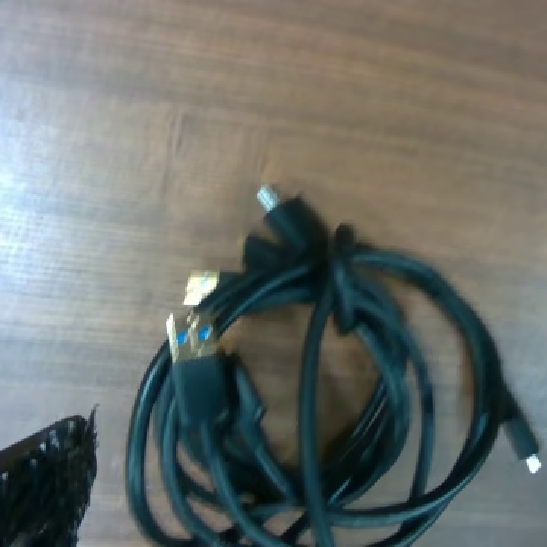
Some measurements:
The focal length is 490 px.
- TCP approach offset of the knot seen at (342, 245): 96 mm.
